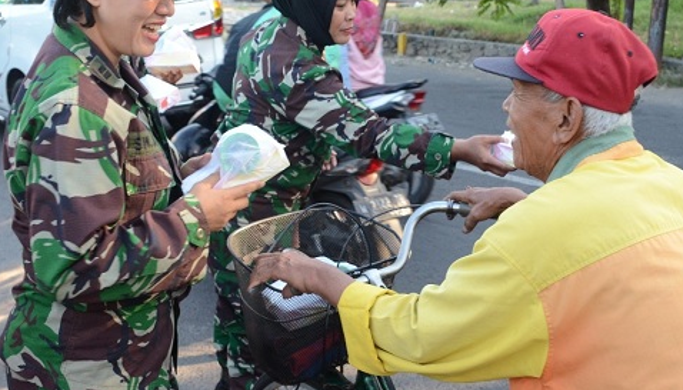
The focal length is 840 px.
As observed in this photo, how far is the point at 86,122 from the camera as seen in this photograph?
1864mm

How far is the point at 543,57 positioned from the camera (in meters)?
1.67

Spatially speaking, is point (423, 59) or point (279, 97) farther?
point (423, 59)

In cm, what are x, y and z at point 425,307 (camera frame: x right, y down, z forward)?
(17, 22, 168)

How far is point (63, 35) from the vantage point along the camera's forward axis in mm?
2033

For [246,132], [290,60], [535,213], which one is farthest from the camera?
[290,60]

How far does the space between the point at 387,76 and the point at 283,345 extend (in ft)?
36.3

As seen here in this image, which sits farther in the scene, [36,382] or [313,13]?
[313,13]

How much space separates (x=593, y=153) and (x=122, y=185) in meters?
1.04

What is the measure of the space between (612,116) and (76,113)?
3.75 ft

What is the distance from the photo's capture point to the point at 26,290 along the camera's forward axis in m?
2.15

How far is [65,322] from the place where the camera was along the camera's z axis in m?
2.08

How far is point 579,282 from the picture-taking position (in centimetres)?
150

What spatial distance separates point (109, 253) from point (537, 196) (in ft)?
3.11

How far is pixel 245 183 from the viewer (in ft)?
6.95

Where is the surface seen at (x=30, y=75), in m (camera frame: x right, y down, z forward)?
(-0.75, -0.29, 2.03)

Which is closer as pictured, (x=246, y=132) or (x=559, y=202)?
(x=559, y=202)

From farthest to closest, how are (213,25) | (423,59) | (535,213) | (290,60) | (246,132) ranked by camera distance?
(423,59) > (213,25) > (290,60) > (246,132) > (535,213)

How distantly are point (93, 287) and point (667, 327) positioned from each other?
47.8 inches

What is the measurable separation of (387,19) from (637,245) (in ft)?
50.6

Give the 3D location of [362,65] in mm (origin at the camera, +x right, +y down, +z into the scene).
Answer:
(171, -1074, 6935)

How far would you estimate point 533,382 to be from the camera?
1.62m

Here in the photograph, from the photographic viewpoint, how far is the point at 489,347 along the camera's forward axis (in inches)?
62.5
